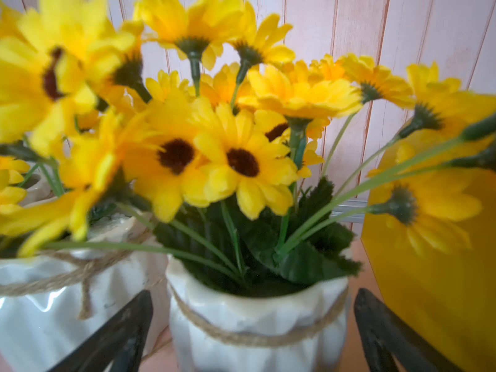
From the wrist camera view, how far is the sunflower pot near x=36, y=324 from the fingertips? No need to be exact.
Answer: 10 cm
